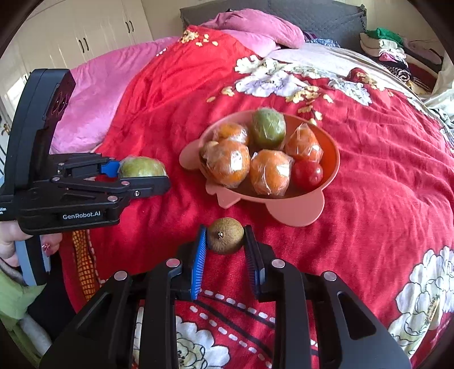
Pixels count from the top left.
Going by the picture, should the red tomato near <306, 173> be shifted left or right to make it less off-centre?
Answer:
Left
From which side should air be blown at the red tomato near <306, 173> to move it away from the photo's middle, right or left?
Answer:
Left
